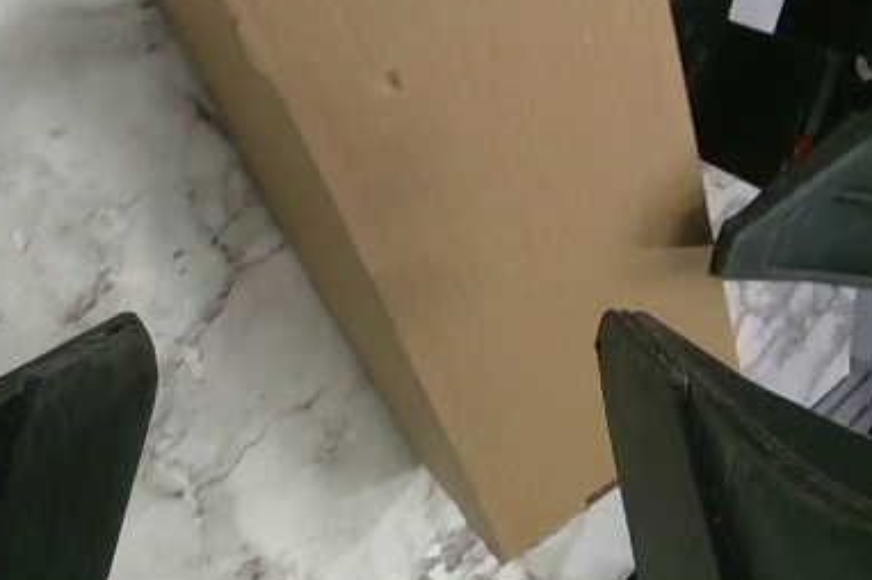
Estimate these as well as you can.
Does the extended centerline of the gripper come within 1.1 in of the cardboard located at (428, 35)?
yes
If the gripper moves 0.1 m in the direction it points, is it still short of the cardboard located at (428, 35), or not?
no
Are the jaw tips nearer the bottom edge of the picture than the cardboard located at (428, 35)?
yes
